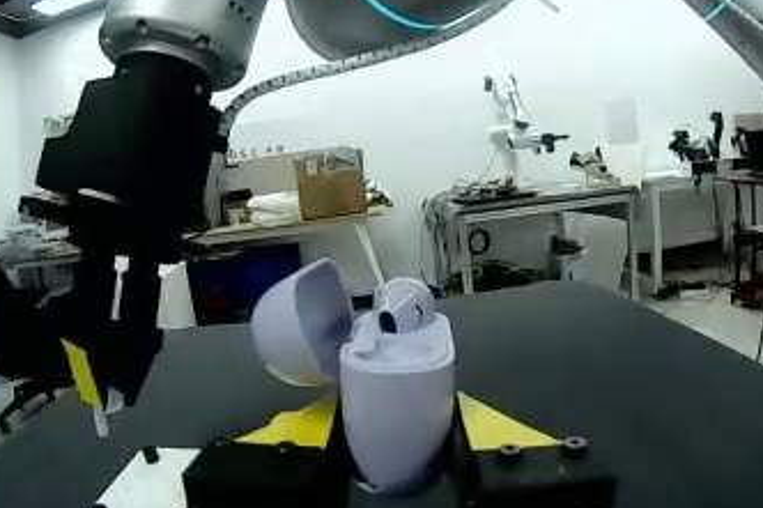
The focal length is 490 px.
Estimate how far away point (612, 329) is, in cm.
48.1
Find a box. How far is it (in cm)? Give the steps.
Location: (329, 175)
Edge pixels: (296, 187), (365, 177)
Apparent size = √((365 - 296)² + (187 - 177)²) = 70 px
Physical size ≈ 35.5 cm
Distance from the camera = focal length · physical size / apparent size = 490 · 35.5 / 70 = 248.5 cm
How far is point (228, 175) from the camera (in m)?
2.82
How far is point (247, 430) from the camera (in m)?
0.36
